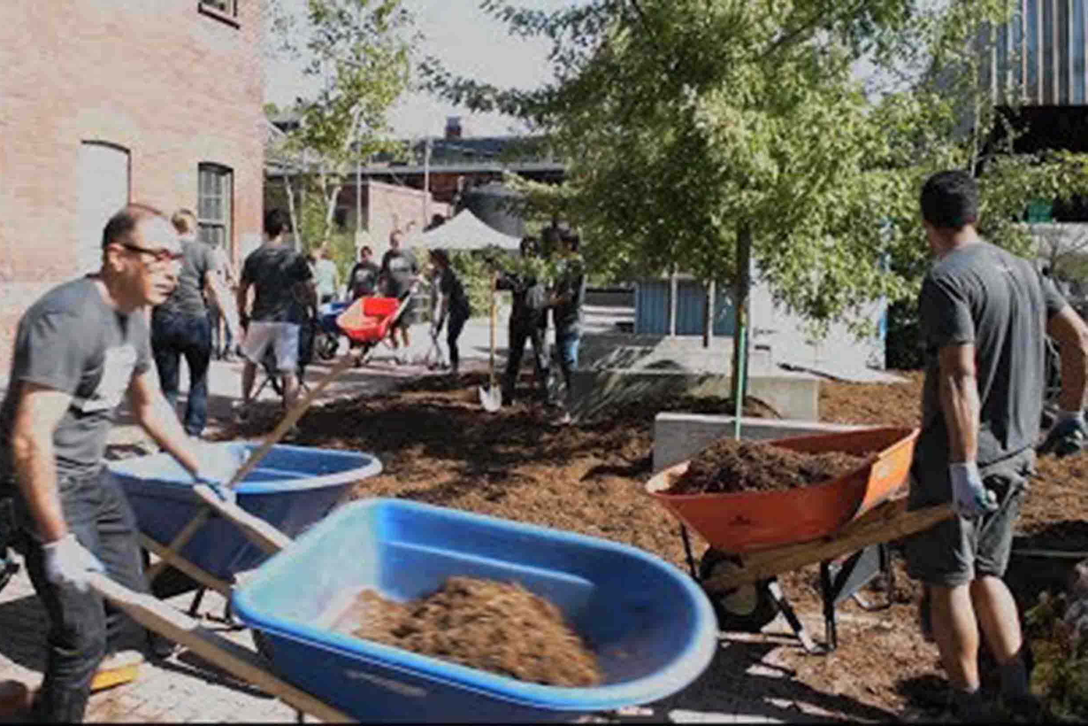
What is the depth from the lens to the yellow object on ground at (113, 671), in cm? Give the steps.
Opposite edges: (92, 678), (143, 662)
Real span parallel to the image plane ≈ 20.8 cm
Span in the image = √((143 - 92)² + (678 - 662)²) = 53 px
Focal length ≈ 1180 px
Depth = focal length × real span / span in the image = 1180 × 20.8 / 53 = 463.1 cm
